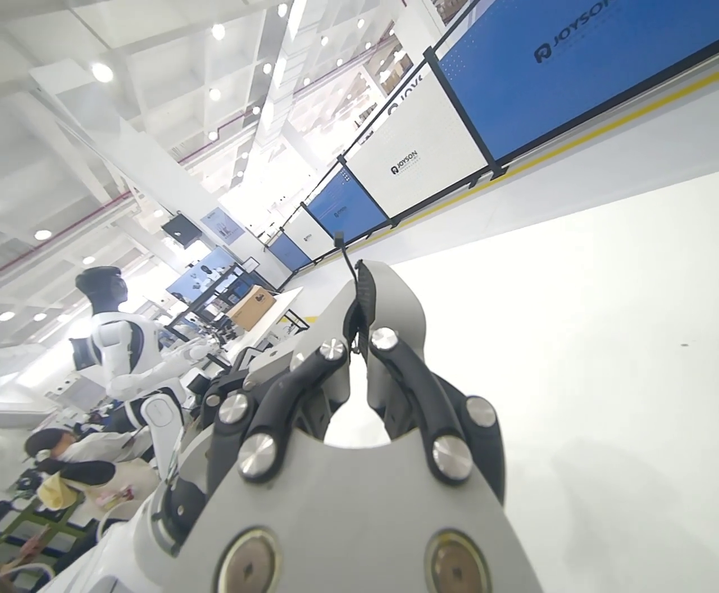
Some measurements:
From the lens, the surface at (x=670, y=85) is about 1501 mm away.
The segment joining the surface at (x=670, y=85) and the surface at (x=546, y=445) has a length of 2462 mm.
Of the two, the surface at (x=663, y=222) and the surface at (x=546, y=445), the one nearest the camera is the surface at (x=546, y=445).
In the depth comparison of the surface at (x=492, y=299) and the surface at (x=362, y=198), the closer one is the surface at (x=492, y=299).
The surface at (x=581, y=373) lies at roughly 226 mm from the camera.
